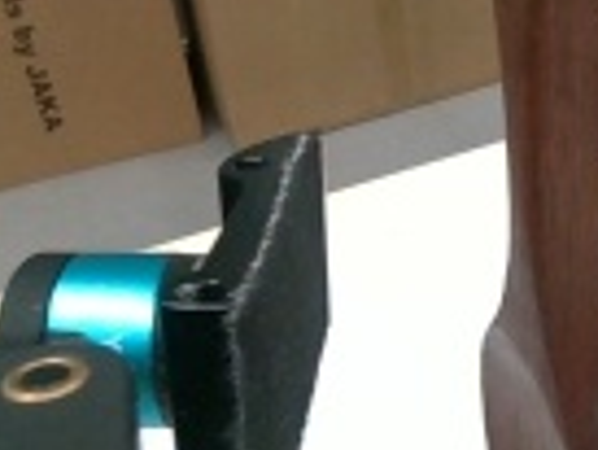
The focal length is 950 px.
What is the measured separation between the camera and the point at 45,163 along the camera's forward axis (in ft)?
6.899

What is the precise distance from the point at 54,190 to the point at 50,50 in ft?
0.976

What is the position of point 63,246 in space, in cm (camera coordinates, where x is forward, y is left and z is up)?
(190.0, 44.0, -3.8)

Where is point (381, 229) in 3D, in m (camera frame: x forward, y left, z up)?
(0.672, -0.061, -0.003)

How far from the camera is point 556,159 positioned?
86 mm

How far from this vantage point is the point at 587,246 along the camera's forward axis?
0.092 m

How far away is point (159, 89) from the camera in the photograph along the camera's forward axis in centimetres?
208.7

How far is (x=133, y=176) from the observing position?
6.827 feet

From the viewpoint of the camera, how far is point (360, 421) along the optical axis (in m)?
0.528

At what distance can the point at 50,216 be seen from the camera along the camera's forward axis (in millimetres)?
2000

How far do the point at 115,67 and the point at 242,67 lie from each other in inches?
10.42

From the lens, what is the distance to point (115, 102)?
2.075 metres

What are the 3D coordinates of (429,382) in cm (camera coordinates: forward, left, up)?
(54.2, -7.6, -8.9)

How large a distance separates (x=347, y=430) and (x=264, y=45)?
5.056ft

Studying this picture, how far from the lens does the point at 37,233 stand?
195.7 centimetres
